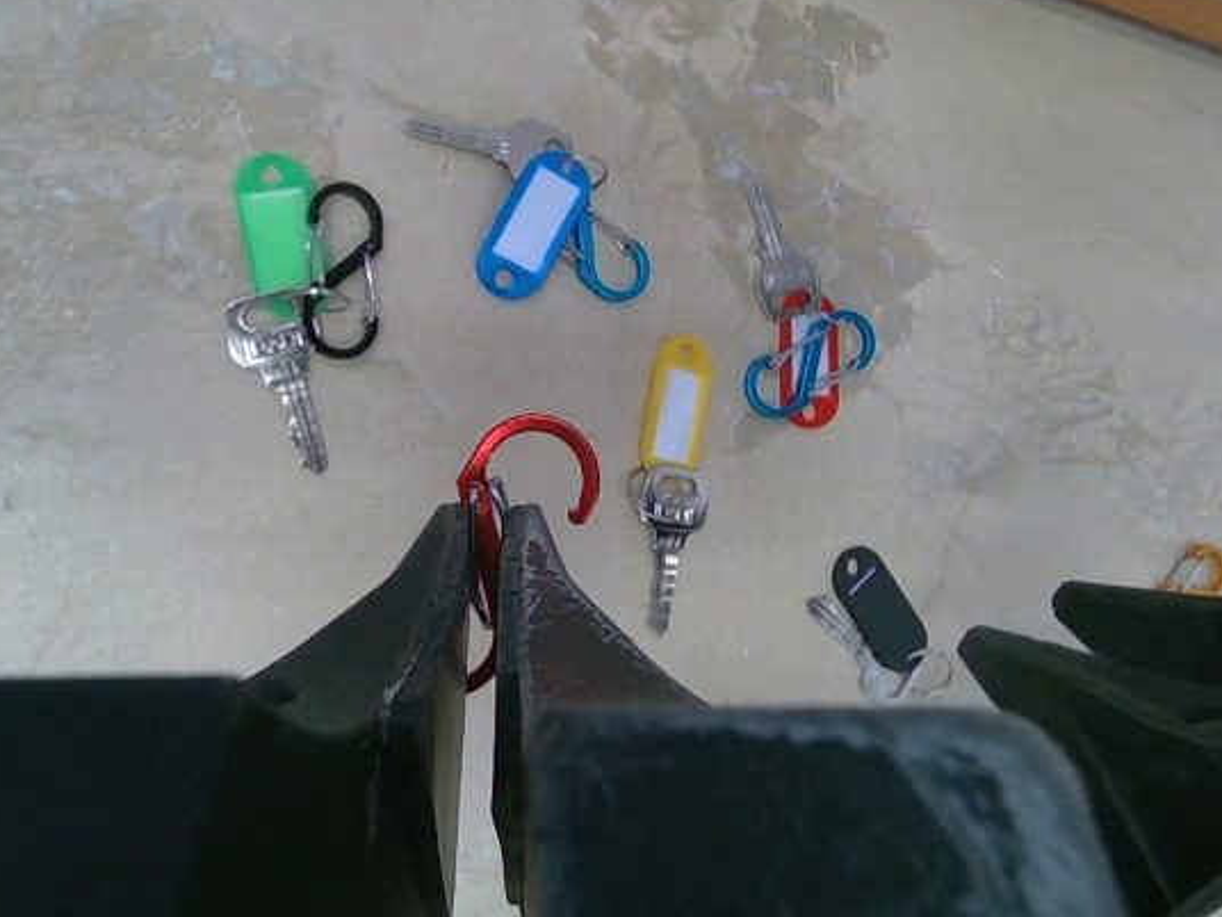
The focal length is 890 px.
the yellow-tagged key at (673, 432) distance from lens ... 29cm
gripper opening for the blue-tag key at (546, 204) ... 2cm
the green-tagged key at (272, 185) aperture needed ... 2cm
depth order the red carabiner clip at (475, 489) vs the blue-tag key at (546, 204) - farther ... the blue-tag key
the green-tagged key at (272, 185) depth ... 25cm
